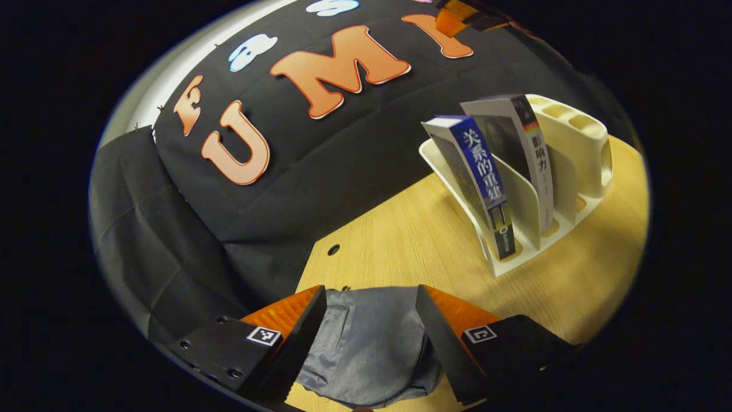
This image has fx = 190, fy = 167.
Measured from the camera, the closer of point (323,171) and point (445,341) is point (445,341).
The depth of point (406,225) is 50.9 centimetres.
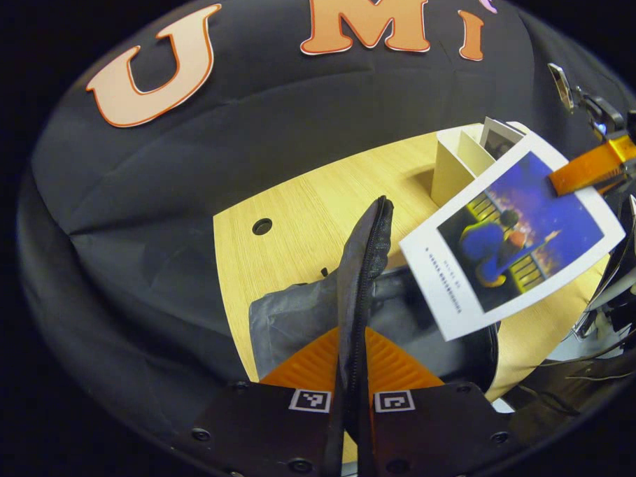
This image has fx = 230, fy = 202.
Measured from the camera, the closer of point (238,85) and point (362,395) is point (362,395).
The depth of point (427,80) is 43.7 centimetres.
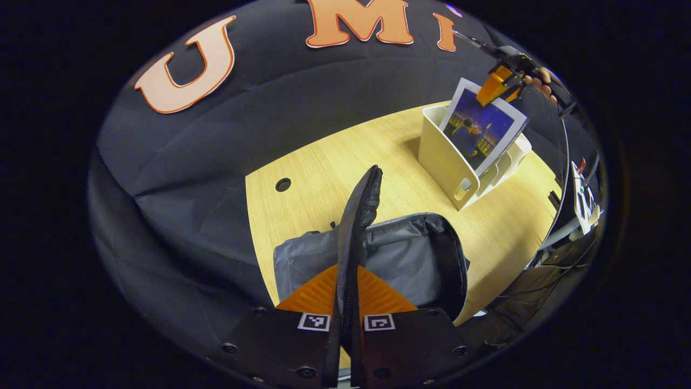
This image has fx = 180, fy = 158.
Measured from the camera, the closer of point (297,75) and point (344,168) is point (297,75).
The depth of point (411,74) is 44.8 centimetres.
